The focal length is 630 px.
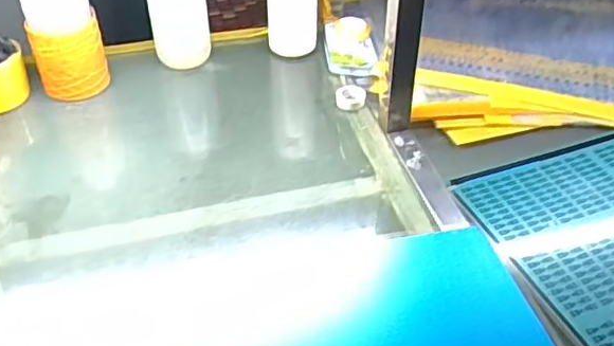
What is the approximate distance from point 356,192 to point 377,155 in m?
0.069

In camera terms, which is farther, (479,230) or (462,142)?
(462,142)

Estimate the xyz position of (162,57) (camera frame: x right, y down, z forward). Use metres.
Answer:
(-0.187, -0.149, 0.816)

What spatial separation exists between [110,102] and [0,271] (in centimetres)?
28.3

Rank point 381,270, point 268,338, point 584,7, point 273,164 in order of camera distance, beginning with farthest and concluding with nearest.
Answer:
point 584,7
point 273,164
point 381,270
point 268,338

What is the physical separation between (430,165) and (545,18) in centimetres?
36.7

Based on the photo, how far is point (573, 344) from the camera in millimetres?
517

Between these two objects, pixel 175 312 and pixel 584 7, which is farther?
pixel 584 7

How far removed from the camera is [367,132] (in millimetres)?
723

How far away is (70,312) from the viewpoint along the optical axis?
544mm

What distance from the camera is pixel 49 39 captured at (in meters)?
0.714

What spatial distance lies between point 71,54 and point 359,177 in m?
0.363

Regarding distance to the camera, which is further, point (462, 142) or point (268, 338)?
point (462, 142)

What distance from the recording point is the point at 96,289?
22.17 inches

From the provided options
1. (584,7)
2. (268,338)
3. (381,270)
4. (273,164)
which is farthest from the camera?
(584,7)

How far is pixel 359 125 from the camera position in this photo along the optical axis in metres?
0.733

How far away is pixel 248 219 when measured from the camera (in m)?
0.621

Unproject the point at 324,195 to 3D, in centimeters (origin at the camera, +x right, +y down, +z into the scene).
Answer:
(1.8, 2.3, 64.3)

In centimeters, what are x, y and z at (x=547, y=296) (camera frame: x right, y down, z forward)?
(21.1, 10.8, 55.4)

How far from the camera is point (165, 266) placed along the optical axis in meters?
0.584

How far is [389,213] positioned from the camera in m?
0.631

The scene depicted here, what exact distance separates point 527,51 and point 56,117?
60.4 cm

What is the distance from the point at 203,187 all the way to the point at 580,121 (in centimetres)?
43.4
